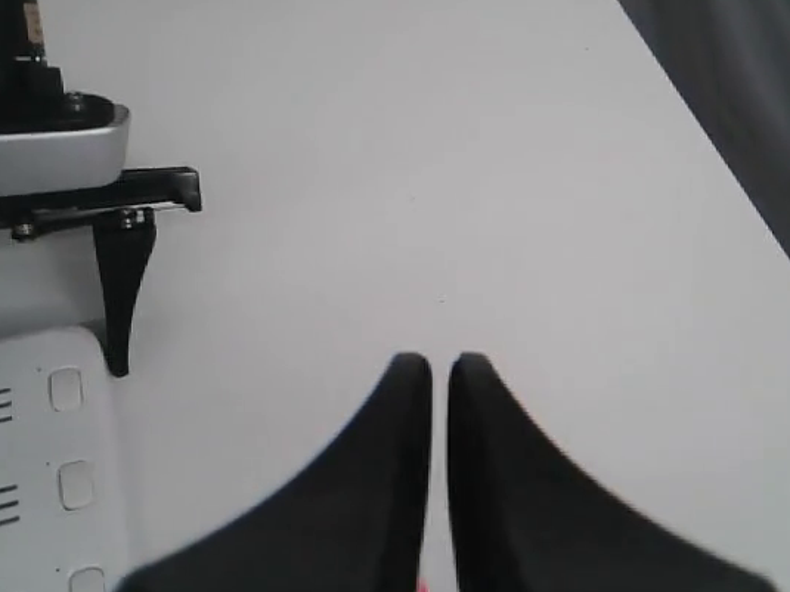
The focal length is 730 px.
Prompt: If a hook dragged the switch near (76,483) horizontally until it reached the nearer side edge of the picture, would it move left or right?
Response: left

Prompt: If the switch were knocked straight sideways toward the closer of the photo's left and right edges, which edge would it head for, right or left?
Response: left

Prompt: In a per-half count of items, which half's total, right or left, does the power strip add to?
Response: left

